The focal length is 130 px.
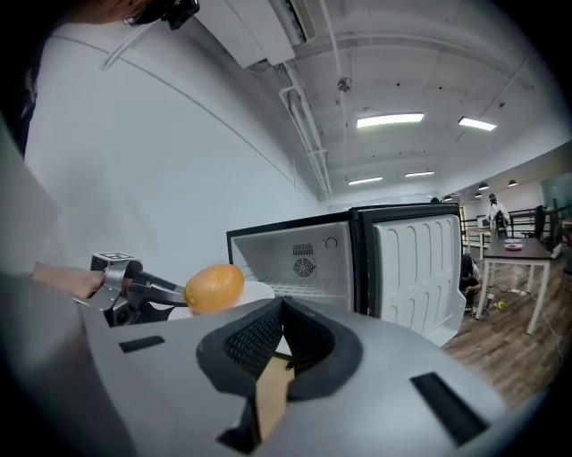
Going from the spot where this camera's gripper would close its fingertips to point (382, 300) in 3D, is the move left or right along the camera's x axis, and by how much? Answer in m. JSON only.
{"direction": "right", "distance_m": 0.196}

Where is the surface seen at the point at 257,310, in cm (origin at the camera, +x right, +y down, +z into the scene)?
(-2.0, 5.7, 8.6)

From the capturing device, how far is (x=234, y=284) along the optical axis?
153 mm

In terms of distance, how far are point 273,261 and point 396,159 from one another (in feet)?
15.725

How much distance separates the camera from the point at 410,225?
23.9cm

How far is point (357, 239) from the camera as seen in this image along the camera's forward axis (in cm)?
24.4

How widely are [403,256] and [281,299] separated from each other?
29.3 centimetres

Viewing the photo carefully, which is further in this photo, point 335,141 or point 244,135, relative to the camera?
point 335,141

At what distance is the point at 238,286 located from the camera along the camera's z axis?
0.517 feet

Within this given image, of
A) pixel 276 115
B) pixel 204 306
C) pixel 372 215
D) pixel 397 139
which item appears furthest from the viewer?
pixel 397 139

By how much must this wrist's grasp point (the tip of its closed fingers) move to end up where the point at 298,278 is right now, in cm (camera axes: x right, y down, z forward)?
(5.6, 15.1, 43.0)

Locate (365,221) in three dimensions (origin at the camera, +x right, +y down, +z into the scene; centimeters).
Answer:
(15.0, -1.5, 23.2)

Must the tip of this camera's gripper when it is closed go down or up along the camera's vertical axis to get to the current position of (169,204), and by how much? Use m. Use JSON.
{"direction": "up", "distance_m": 0.161}

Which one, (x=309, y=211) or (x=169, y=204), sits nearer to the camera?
(x=169, y=204)

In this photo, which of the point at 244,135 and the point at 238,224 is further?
the point at 244,135

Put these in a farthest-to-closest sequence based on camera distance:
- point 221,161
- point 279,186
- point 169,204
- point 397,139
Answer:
point 397,139 > point 279,186 > point 221,161 > point 169,204

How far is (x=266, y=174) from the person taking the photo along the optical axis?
1.369 meters

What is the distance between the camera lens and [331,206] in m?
4.665

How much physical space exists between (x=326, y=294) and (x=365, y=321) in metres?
0.307

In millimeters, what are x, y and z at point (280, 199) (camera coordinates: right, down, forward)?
(-72, -368, 1622)

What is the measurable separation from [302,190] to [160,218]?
8.442ft

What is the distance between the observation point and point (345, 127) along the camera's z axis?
73.62 inches

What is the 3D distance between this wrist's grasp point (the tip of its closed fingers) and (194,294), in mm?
99

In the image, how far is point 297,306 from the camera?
0.092 m

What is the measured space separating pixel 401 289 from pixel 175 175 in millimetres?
908

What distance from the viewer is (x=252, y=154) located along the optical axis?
3.754 feet

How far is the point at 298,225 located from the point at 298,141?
9.104ft
